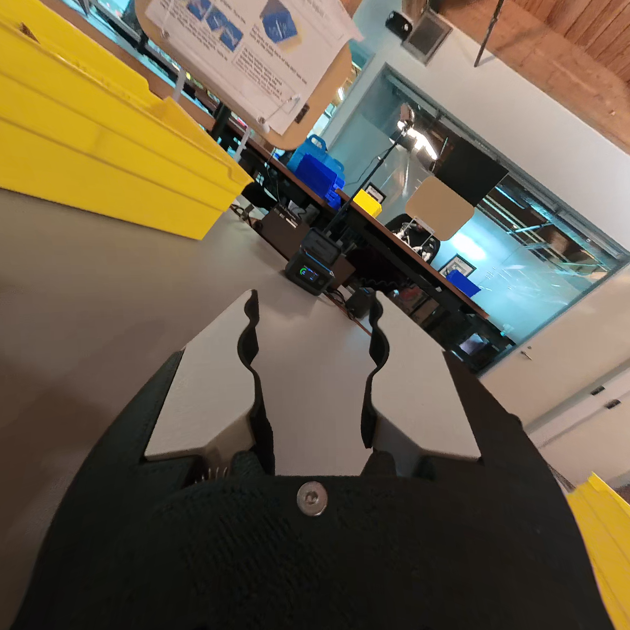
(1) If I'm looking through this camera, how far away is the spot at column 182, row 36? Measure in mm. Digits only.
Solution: 460
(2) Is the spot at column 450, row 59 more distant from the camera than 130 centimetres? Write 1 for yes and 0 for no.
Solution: 1
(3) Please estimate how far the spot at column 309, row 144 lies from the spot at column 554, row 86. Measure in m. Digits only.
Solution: 2.979
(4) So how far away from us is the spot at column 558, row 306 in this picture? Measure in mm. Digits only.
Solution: 3370
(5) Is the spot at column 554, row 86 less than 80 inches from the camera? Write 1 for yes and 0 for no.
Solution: 0
